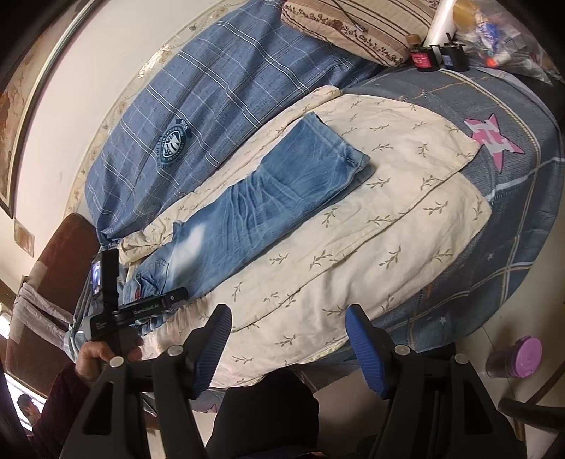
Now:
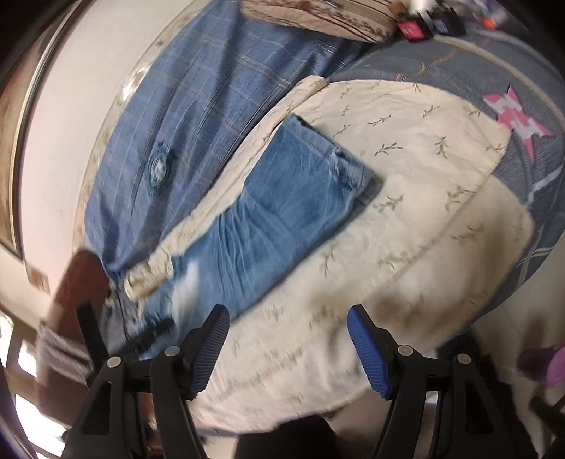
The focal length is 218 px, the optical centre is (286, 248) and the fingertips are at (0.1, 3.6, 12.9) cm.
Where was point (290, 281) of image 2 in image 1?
[295, 234]
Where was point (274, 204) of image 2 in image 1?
[287, 178]
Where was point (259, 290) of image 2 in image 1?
[268, 240]
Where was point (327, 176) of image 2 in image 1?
[334, 160]
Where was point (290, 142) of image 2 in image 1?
[307, 133]
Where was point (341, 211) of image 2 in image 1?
[344, 182]
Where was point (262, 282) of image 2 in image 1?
[272, 234]
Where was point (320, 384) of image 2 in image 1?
[313, 324]
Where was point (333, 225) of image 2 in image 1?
[337, 191]
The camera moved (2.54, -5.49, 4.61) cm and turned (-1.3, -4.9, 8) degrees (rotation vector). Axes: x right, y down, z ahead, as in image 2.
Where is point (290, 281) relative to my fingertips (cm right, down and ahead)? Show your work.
Same point in image 1: (295, 234)
Lens distortion: small
With the camera's turn undone = (295, 234) rotated by (1.3, 4.9, -8) degrees = (311, 226)
Disparity in y = 226 - 281 = -55 px
Pixels from centre = 226 - 248 = -22 px
Depth = (focal length * move down - pixels from centre * move ahead) / disparity = (218 * (-5.49) - (-22) * 4.61) / (-55) = (-1196.82 - (-101.42)) / (-55) = -1095.4 / (-55) = 19.9 cm
Right of the camera = (x - centre x) * depth / focal length = (290 - 286) * 19.9 / 218 = 0.4 cm
Down from the camera = (y - centre y) * depth / focal length = (281 - 248) * 19.9 / 218 = 3.0 cm
From the fingertips = (right, down, depth) - fingertips = (0.4, 3.0, 19.9) - (0.1, 3.6, 12.9) = (0.3, -0.6, 7.0) cm
Between the fingers? no
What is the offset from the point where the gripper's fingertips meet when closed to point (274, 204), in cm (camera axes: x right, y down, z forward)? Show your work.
Same point in image 1: (287, 178)
Lens distortion: too large to triangulate
Estimated depth: about 24.1 cm
Right of the camera: about -1.4 cm
Down from the camera: about -5.0 cm
From the fingertips = (right, down, depth) - fingertips = (-1.4, -5.0, 24.1) - (0.1, 3.6, 12.9) = (-1.5, -8.6, 11.2) cm
Between the fingers? no
